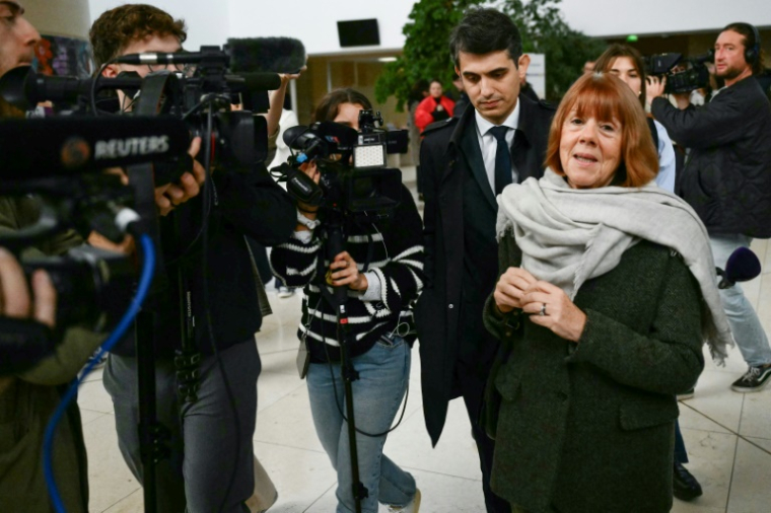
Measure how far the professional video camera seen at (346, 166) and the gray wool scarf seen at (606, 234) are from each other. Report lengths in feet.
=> Roughly 2 ft.
